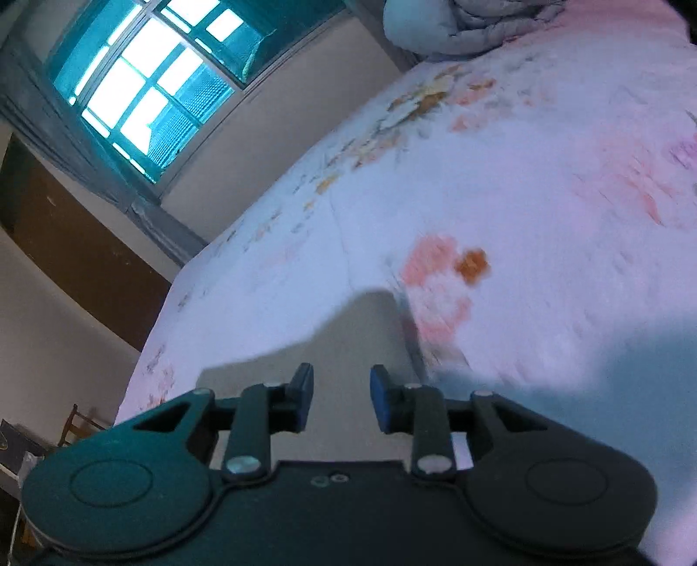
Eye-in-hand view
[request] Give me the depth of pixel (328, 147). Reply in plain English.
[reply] Roughly 908 millimetres from the viewpoint.
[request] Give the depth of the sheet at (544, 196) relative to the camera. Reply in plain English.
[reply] About 212 millimetres from the camera.
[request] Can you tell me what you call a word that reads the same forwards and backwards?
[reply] A palindrome
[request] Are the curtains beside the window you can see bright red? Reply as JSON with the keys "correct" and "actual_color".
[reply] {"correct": false, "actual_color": "grey"}
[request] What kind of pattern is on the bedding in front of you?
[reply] A floral pattern
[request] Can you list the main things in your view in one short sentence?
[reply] I can see my black gripper, a bed with a sheet, a folded quilt, a window with curtains, and part of a wooden chair.
